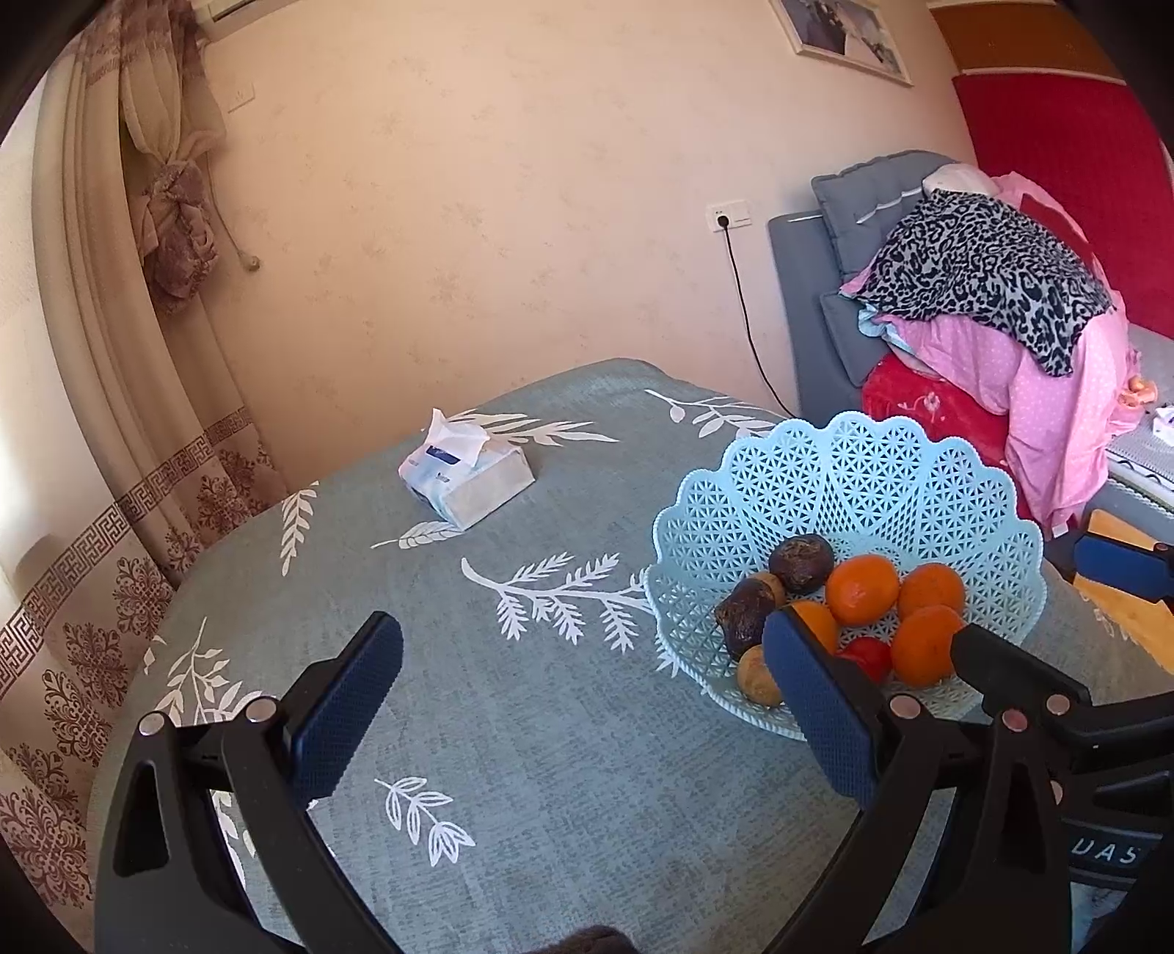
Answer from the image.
**Question:** To shift a zoomed-in viewing window from the wall socket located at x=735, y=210 over to the tissue pack, would the window move right or left?
**Answer:** left

**Question:** Discarding the one that sits lower in the picture, which of the wall socket or the tissue pack is kept?
**Answer:** the wall socket

**Question:** Suppose we store range-from-camera for the tissue pack and the wall socket. Which gets the minimum of the two ranges, the tissue pack or the wall socket?
**Answer:** the tissue pack

**Question:** Which sideways nudge to the wall socket is the risky one with the tissue pack nearby, left or right from the camera's view?
**Answer:** left

